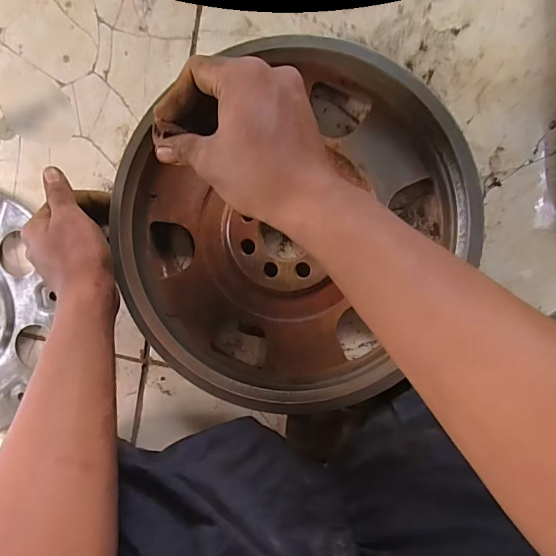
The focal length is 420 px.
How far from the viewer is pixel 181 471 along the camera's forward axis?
307 millimetres

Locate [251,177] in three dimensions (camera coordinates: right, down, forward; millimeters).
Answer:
(-15, -57, 238)

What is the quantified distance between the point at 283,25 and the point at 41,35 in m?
0.248

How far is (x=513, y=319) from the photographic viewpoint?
19.1cm

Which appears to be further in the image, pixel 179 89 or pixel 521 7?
pixel 521 7

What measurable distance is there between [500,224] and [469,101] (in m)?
0.111

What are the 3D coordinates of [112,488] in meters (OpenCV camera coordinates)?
(-0.108, 0.137, 0.274)

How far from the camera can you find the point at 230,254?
0.390 m

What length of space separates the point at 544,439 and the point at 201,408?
0.328 metres

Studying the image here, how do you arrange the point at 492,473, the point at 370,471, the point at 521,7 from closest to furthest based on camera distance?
the point at 492,473 → the point at 370,471 → the point at 521,7

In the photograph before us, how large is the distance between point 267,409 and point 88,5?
0.427 meters

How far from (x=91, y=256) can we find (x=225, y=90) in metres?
0.181

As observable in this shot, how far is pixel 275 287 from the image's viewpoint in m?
0.381

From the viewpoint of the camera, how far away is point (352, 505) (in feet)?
1.054

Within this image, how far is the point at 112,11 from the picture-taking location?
41.1 centimetres

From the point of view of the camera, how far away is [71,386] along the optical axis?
290mm

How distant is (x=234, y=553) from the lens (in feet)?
0.914

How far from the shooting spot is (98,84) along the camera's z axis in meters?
0.421

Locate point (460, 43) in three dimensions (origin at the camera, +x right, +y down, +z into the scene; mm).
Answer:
(157, -202, 361)

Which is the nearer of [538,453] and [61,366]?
[538,453]

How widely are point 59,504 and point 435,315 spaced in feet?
0.762

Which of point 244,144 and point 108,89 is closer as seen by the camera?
point 244,144

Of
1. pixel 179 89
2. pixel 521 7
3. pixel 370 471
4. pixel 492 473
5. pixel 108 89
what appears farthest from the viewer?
pixel 108 89
